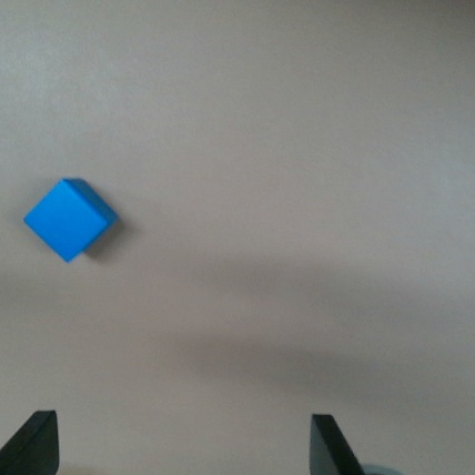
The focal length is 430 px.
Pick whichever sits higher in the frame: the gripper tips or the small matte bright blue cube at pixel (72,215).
The small matte bright blue cube at pixel (72,215).
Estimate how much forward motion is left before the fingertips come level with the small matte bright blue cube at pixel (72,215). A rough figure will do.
Approximately 19 centimeters.
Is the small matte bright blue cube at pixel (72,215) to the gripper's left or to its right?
Left.
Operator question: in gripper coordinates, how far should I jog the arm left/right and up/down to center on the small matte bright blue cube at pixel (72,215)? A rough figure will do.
10 centimeters left, 8 centimeters up.
